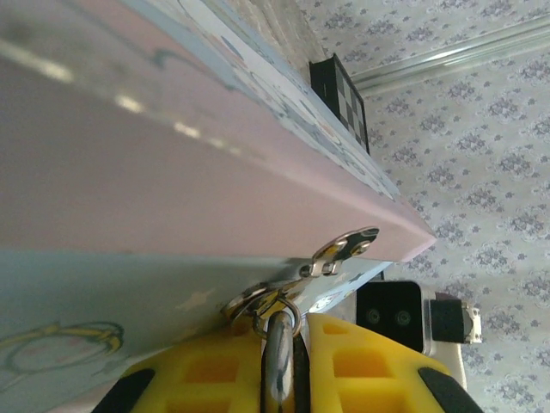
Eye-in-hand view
Give the depth of the spot at column 259, row 335 relative to the camera. Report lengths in centimeters. Digits only.
Answer:
7.6
Give the depth of the spot at column 449, row 83 relative to the camera. Report lengths in centimeters. Digits only.
Answer:
71.5
Give the depth of the spot at column 358, row 323 relative to the camera. Report lengths in centimeters. Digits only.
Answer:
20.5
